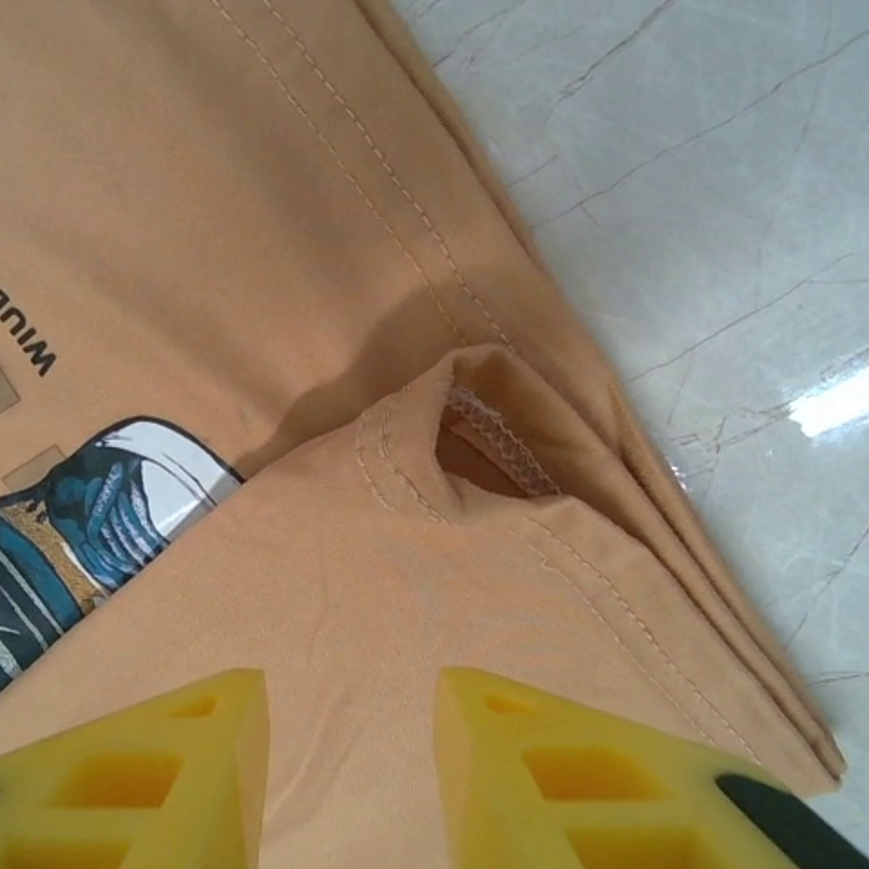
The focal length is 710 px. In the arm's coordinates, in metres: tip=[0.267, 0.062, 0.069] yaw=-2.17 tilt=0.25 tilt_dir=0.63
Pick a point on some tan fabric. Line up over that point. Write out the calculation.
Tan fabric: pixel (368, 565)
Spot straight below the gripper: (416, 501)
Offset right in the image: about -0.010 m
Offset up in the image: about -0.017 m
Image right, in the arm's axes = (cos(yaw), sin(yaw)) = (cos(-2.17), sin(-2.17)) = (-0.564, -0.826)
Image up, in the arm's axes = (-sin(yaw), cos(yaw)) = (0.826, -0.564)
Move = offset right * image right + offset up * image up = -0.010 * (-0.564, -0.826) + (-0.017) * (0.826, -0.564) = (-0.008, 0.018) m
Target = tip + move = (0.267, 0.062) + (-0.008, 0.018) = (0.259, 0.080) m
Length of the move = sqrt((-0.008)^2 + 0.018^2) = 0.01970 m
Lined up already (within 0.02 m)? 0.01970 < 0.02, so yes
